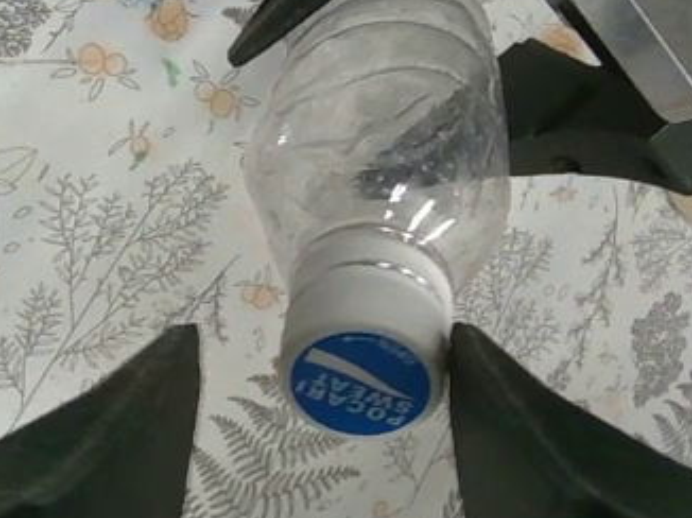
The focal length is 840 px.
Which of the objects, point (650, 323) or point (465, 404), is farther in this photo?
point (650, 323)

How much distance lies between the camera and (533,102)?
24.1 centimetres

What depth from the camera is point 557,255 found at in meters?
0.485

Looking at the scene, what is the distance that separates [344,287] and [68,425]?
5.6cm

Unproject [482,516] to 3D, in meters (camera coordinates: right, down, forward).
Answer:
(0.018, 0.034, 0.112)

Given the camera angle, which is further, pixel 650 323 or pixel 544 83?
pixel 650 323

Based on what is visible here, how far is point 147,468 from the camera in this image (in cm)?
10.5

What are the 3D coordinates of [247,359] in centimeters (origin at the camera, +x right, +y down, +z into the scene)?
(-4.8, 4.9, 40.6)

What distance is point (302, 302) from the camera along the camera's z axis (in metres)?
0.144

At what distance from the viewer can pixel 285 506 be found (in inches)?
16.82

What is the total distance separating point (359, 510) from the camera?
1.473 ft

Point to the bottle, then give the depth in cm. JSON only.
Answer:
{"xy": [383, 153], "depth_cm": 17.1}

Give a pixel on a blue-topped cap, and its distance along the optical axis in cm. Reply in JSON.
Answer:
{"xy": [364, 361], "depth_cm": 13.7}

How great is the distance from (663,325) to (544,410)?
1.540ft

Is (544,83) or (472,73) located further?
(544,83)

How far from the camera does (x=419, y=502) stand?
0.466 meters

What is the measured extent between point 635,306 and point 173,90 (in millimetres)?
316

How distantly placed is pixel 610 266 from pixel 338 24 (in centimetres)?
34.1

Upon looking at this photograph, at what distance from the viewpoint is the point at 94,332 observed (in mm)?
370
